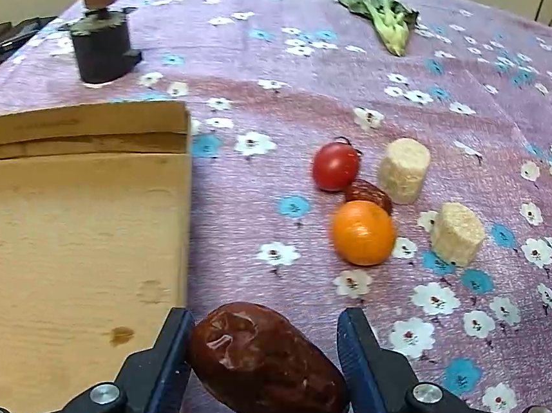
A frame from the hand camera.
Input: Right or left: which direction should I push the shallow cardboard tray @ (25, 256) to widen its gap from the photo's centre line?
Output: left
Input: If a flash went off at the camera, which object would its light reach first, the tomato @ (336, 164) or the wrinkled red date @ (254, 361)?
Output: the wrinkled red date
